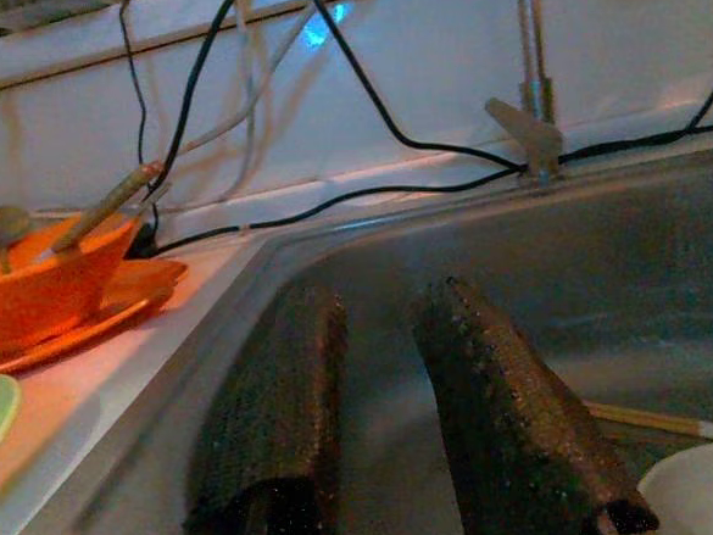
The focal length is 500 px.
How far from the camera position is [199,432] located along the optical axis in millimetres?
203

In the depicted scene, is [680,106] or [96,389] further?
[680,106]

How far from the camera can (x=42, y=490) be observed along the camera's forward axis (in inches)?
6.82

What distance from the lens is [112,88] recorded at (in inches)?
18.96

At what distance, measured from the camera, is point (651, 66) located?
45.9 centimetres

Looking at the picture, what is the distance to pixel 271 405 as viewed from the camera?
0.065 metres

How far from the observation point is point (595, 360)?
1.397 ft

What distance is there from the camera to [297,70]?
474mm

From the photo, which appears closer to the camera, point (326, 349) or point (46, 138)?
point (326, 349)

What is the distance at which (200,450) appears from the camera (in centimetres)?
19.5

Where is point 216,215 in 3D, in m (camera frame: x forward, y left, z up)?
(0.521, 0.151, 0.057)

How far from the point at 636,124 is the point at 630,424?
0.935ft

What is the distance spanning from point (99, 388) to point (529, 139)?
1.188 feet

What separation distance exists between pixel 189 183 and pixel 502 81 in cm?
33.8

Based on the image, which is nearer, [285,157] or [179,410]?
[179,410]

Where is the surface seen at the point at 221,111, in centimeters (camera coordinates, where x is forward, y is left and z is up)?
(48.5, 13.7, 15.7)

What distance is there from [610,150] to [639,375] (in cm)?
21.5

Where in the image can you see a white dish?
(694, 500)

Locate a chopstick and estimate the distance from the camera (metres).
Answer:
[658,422], 0.377 metres
